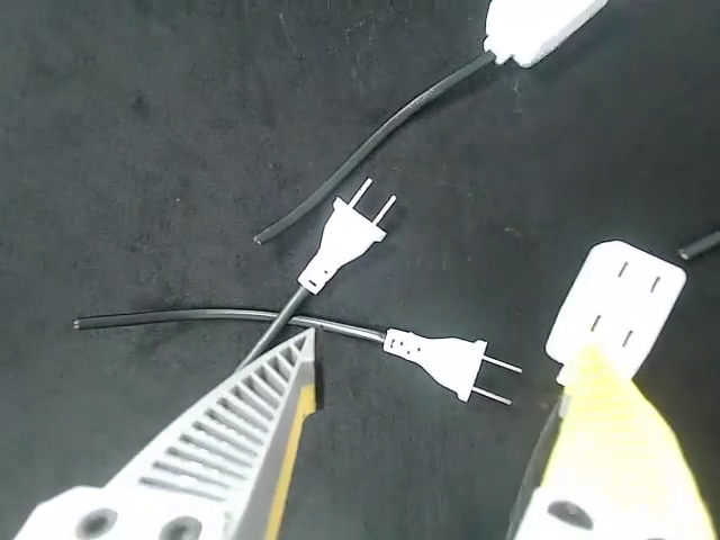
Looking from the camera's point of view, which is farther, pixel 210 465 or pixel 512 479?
pixel 512 479

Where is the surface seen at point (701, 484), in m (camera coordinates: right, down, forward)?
(0.130, 0.081, 0.186)

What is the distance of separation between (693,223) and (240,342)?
186 millimetres

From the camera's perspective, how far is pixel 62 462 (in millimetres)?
218

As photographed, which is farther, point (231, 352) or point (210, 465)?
point (231, 352)

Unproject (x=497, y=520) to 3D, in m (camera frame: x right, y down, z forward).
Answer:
(0.056, 0.096, 0.193)

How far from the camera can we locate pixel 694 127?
0.670ft

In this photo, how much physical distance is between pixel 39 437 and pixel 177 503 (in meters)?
0.187

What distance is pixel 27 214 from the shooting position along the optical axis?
236mm

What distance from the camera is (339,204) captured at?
0.205 m

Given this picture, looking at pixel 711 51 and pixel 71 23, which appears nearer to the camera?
pixel 711 51

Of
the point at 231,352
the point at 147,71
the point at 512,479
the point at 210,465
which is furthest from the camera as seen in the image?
the point at 147,71

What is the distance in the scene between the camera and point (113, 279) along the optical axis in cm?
22.6

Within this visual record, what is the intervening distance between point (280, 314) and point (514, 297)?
0.094m

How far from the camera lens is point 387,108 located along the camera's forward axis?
0.721 feet

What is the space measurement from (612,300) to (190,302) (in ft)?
0.542

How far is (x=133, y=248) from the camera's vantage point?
22.7cm

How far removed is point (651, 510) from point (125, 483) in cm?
8.0

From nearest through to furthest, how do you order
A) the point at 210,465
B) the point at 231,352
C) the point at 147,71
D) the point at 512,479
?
the point at 210,465, the point at 512,479, the point at 231,352, the point at 147,71

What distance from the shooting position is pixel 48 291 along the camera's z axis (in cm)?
22.9

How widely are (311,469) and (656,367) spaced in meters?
0.138

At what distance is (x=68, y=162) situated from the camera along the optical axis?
23.7 centimetres

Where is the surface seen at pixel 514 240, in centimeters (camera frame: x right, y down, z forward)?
(6.7, -0.9, 20.6)
